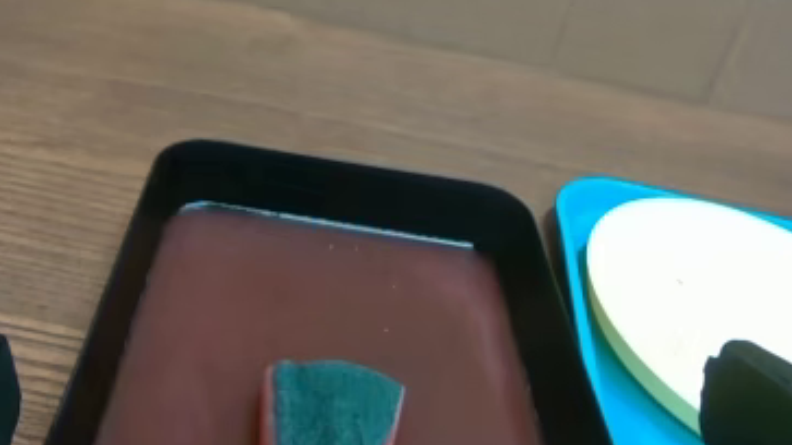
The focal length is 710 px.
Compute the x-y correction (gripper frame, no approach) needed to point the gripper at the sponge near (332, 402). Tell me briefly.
Go 0.01 m to the left and 0.13 m down.
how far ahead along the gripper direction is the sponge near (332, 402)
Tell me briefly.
0.11 m along the approach axis.
